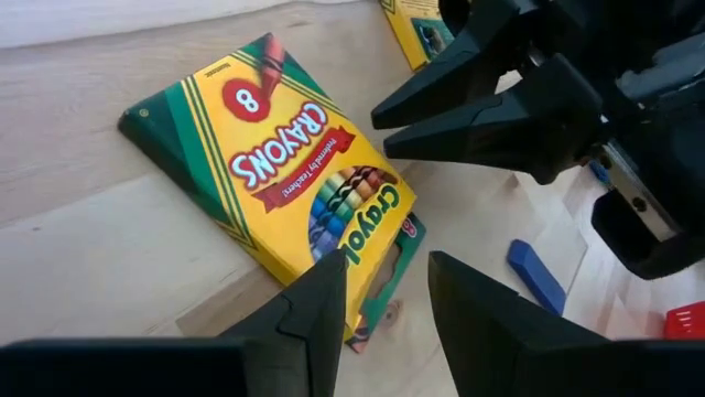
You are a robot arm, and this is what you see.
Project the fingertip-to-red basket at (684,326) vector onto the approach axis: how long is it? A rough figure will do. Use a full sentence.
Depth-wise, along the approach, the red basket at (684,326) lies in front of the fingers by 147 mm.
How would the gripper need to translate, in its own coordinates, for its tips to touch the yellow-green crayon box at (246,132)? A rough figure will do. Use a full sentence.
Expressed in the hand's own frame, the displacement to the yellow-green crayon box at (246,132) is 49 mm to the left, 35 mm up and 31 mm forward.
Left or right: which way must the jaws travel to line up with the red basket at (684,326)? Use a full sentence.
To line up with the red basket at (684,326), the gripper must shift right.
